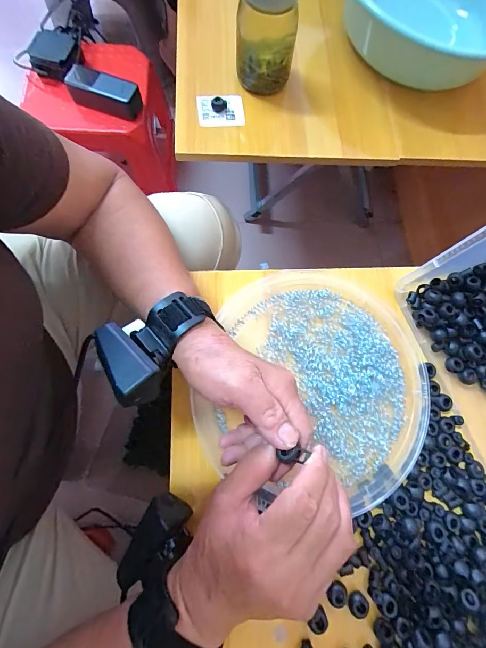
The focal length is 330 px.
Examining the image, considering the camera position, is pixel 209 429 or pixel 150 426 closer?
pixel 209 429

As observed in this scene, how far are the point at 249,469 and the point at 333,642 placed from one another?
20.0 centimetres

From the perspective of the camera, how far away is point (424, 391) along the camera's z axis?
1.114 feet

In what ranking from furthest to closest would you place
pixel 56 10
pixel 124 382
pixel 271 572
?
pixel 56 10, pixel 124 382, pixel 271 572

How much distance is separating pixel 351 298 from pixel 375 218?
0.650 meters

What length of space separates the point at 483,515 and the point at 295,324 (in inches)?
10.21

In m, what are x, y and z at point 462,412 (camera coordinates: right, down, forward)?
(0.237, 0.094, 0.343)

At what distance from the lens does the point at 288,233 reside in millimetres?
934

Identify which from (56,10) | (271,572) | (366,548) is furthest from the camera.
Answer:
(56,10)

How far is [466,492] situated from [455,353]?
0.440 ft

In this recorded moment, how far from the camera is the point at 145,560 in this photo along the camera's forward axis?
11.42 inches

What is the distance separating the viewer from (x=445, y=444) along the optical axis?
0.333 meters

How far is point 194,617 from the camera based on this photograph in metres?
0.243

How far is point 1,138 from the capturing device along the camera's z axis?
23.3 cm

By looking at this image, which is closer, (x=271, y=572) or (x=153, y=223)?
(x=271, y=572)

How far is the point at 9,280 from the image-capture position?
267mm

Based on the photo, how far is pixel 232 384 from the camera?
23.5cm

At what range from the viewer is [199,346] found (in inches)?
10.37

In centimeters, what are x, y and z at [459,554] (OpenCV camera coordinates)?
(20.1, 20.9, 30.7)

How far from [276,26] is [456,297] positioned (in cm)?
37.5

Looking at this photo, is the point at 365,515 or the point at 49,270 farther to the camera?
the point at 49,270

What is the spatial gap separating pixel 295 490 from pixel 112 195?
0.925 ft

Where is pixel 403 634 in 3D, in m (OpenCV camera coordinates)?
(0.142, 0.267, 0.303)
